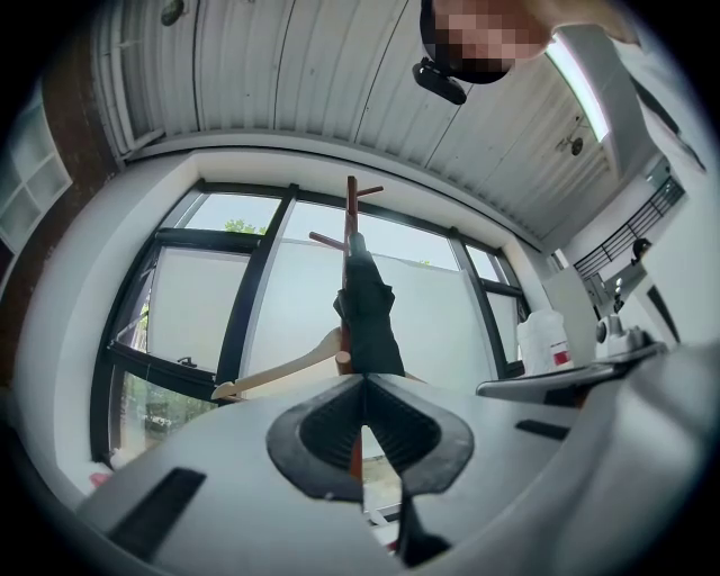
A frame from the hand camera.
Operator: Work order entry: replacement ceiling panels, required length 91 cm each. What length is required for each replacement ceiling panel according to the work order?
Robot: The work order requires each replacement ceiling panel to be 91 cm long.
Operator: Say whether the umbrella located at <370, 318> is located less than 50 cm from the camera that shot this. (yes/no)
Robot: Yes
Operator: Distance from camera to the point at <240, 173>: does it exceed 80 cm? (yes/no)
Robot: Yes
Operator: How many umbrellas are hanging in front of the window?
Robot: There is one umbrella hanging in front of the window.
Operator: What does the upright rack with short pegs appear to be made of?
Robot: The upright rack appears to be made of wood.
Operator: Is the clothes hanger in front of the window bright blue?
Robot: No, it is light brown.
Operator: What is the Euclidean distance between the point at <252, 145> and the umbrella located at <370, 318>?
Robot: About 164.1 cm
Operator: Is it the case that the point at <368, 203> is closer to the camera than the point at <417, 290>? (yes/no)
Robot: No
